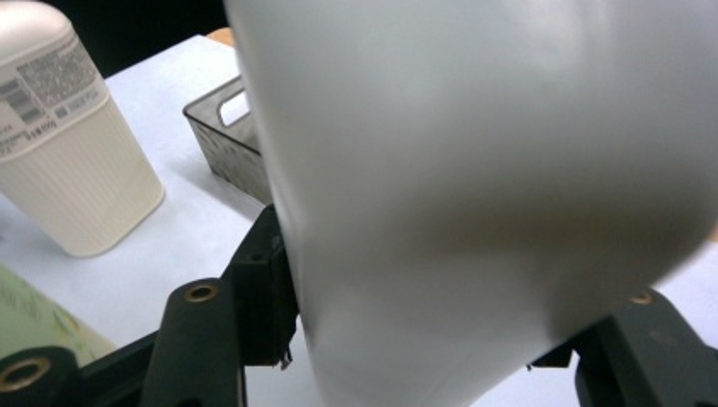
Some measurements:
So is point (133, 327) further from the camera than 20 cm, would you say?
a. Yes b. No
a
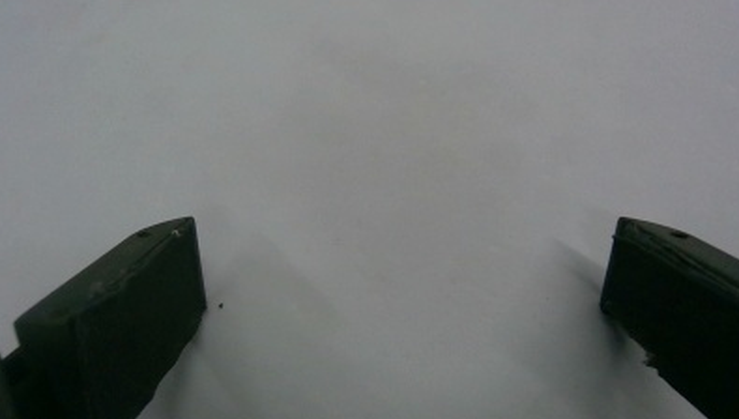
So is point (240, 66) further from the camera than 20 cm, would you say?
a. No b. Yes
a
